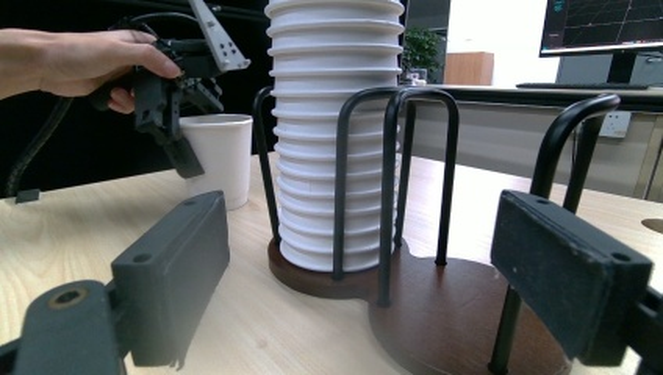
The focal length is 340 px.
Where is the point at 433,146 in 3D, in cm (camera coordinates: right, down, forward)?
(50.5, -20.1, 166.6)

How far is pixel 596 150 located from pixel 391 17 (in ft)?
4.606

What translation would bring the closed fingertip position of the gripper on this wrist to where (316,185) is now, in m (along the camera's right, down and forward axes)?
(-0.018, -0.008, 0.096)

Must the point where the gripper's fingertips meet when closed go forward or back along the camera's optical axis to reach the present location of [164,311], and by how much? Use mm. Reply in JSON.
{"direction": "back", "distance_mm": 47}

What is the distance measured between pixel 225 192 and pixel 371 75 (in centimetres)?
22.3

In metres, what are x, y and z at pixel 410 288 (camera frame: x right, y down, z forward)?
(0.049, 0.063, 0.210)

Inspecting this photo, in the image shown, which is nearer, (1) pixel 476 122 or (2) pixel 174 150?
(2) pixel 174 150

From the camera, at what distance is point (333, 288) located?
0.215 metres

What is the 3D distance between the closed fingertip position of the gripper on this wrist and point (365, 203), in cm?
10.2

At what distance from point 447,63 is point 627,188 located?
3.518 meters

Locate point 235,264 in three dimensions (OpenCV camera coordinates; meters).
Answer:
(-0.073, 0.059, 0.259)

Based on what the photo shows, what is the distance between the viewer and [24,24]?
895 millimetres

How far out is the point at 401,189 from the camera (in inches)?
9.45

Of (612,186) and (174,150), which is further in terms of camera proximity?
(612,186)

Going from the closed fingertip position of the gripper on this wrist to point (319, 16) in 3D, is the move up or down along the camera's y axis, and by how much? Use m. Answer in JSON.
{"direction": "up", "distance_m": 0.098}

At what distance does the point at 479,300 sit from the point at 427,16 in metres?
5.284

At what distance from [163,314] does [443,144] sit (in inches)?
66.25

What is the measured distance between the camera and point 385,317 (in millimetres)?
185

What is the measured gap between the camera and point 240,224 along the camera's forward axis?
1.083ft

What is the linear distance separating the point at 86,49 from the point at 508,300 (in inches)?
14.51

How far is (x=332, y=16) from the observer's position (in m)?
0.180

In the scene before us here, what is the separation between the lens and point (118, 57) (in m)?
0.301

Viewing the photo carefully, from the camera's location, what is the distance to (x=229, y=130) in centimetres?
33.5

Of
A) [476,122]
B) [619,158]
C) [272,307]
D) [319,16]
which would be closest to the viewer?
[319,16]

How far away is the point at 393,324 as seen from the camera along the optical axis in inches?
7.13

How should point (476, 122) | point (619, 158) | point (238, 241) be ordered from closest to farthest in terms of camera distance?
point (238, 241) → point (619, 158) → point (476, 122)

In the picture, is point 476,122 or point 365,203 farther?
point 476,122
